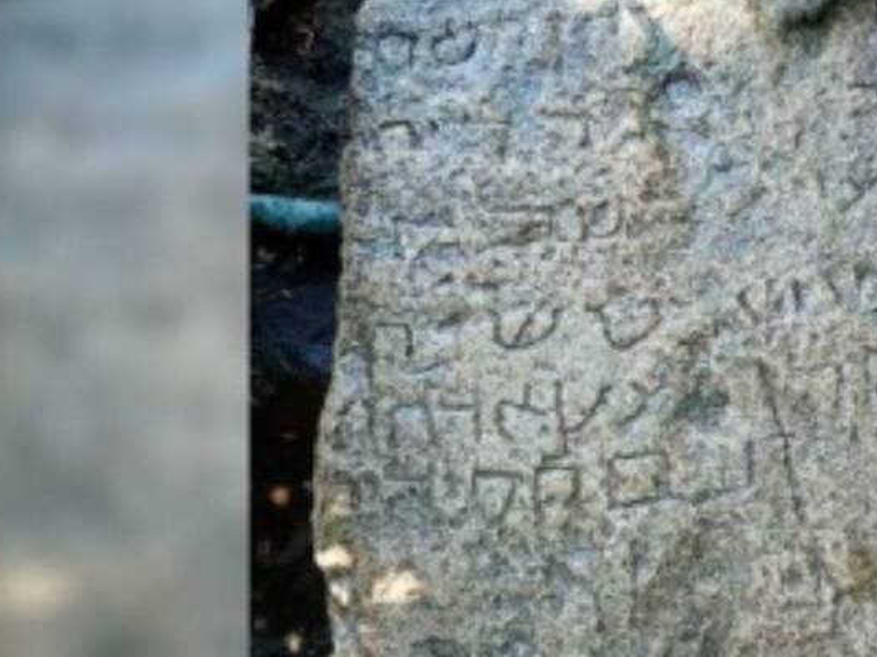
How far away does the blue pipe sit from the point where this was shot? About 1.78 meters.
